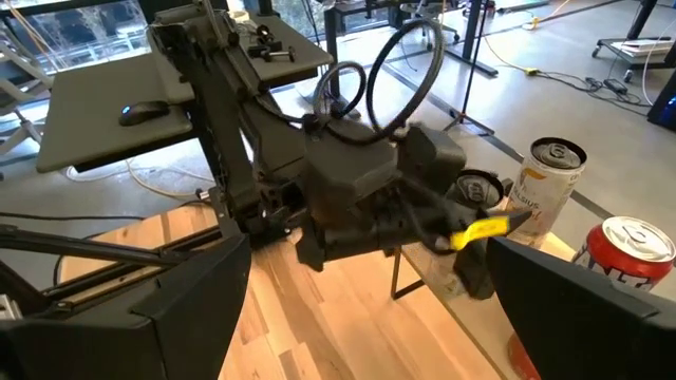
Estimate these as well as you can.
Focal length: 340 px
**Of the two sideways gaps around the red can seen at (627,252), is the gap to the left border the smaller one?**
No.

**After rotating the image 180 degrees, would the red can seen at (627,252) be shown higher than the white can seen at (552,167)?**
Yes.

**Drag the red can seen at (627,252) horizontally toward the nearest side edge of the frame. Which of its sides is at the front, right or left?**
Right.

